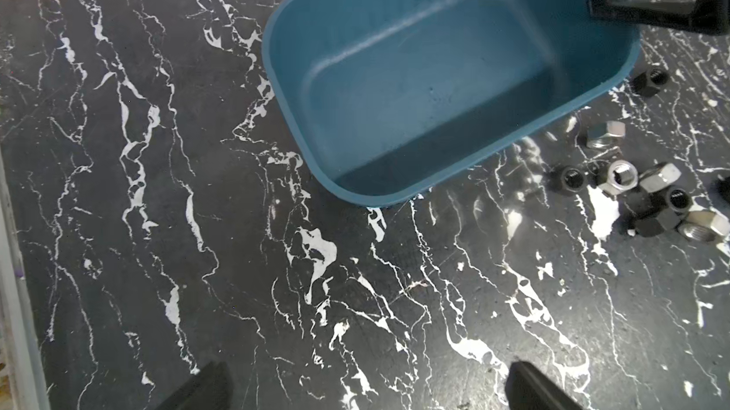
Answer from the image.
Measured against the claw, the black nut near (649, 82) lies right.
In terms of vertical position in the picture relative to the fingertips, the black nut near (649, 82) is further up.
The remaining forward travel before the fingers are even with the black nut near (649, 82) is 20.5 cm.
